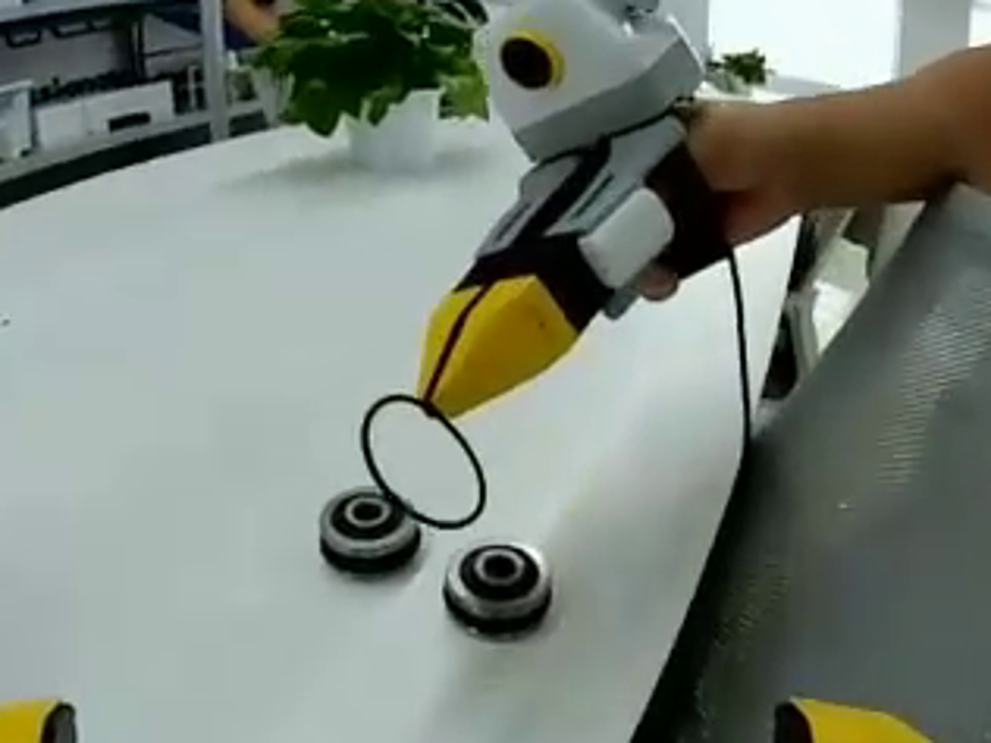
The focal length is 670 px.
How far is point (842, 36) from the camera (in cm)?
391.7
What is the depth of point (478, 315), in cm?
20.2
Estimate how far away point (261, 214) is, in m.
0.78
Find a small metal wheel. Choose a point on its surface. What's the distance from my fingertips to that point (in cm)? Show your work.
Where the fingertips would meet: pixel (472, 724), depth ≈ 11.6 cm
Small metal wheel: pixel (371, 537), depth ≈ 27.3 cm
Ahead = object depth − fingertip depth = 27.3 − 11.6 = 15.7 cm
Right of the fingertips ≈ -3.8 cm
Down from the fingertips ≈ -0.7 cm
Straight-line distance = √(ahead² + right² + down²) = √(15.7² + (-3.8)² + (-0.7)²) = 16.2 cm
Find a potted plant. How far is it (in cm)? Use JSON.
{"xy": [377, 61], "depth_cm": 85.1}
